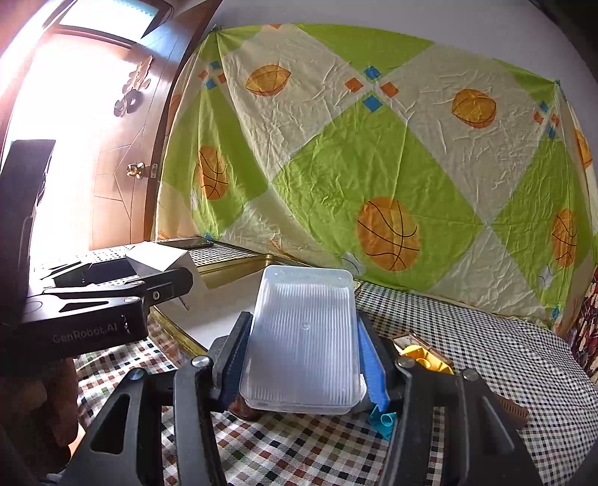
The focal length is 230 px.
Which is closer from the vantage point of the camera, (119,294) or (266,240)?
(119,294)

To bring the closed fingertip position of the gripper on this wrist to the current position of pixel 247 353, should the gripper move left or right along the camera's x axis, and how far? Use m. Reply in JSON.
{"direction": "left", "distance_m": 0.027}

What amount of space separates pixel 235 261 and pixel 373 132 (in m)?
0.413

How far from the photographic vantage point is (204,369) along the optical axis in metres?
0.070

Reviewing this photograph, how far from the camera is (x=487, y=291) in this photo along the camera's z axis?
1.378 ft

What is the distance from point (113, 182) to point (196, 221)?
59.0 centimetres

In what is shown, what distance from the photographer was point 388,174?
46.4cm

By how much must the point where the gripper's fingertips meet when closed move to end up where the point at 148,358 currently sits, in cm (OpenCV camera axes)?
(-14.9, 6.1, 4.1)

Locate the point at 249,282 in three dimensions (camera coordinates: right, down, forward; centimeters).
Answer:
(-9.0, 4.3, 39.1)

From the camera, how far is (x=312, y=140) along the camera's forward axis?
0.504 meters

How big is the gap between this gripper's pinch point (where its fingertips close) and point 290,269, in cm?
3.1

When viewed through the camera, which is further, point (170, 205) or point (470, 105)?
point (170, 205)

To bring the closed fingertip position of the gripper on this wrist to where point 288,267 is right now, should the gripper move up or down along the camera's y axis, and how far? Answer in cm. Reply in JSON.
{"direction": "up", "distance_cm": 3.0}

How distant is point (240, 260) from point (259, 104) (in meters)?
0.450

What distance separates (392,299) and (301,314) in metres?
0.399

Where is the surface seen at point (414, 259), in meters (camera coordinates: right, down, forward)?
(0.255, 0.005, 0.477)

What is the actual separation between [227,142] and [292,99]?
0.744ft

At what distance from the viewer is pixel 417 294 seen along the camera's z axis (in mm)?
502

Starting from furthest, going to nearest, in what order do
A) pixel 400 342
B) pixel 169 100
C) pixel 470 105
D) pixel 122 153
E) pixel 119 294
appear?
pixel 122 153 → pixel 169 100 → pixel 470 105 → pixel 400 342 → pixel 119 294

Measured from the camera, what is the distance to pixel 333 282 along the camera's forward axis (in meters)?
0.129

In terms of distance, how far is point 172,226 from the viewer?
28.09 inches

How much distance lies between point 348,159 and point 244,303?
38.4 cm

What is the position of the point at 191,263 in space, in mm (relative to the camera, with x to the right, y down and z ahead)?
(-80, 4, 153)

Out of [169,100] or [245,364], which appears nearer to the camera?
[245,364]

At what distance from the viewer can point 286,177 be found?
1.794ft

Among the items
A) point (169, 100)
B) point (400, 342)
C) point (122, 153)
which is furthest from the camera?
point (122, 153)

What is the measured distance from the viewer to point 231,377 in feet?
0.248
